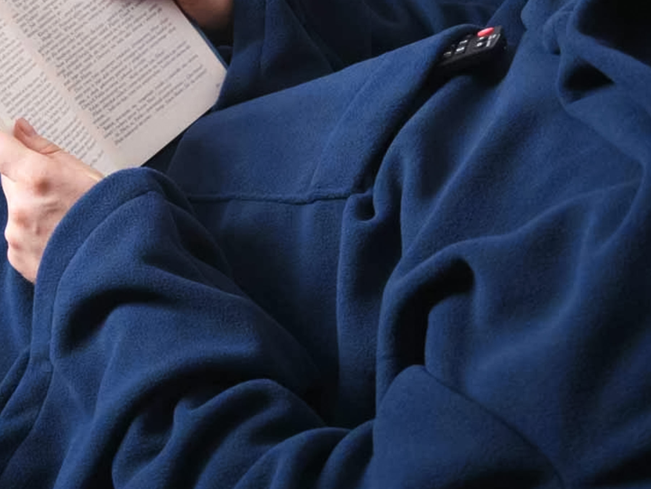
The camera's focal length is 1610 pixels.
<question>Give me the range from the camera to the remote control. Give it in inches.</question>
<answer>Approx. 48.3 inches</answer>
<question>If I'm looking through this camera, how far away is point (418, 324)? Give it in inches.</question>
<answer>Approx. 44.2 inches</answer>
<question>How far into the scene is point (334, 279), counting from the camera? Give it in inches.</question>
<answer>Approx. 48.0 inches</answer>
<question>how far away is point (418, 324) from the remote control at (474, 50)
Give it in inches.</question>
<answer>Approx. 9.0 inches</answer>
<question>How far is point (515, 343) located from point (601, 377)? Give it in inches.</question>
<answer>Approx. 2.5 inches</answer>
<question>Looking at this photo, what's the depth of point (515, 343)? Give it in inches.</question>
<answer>Approx. 40.8 inches</answer>
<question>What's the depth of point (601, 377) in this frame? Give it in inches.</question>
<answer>Approx. 39.5 inches</answer>
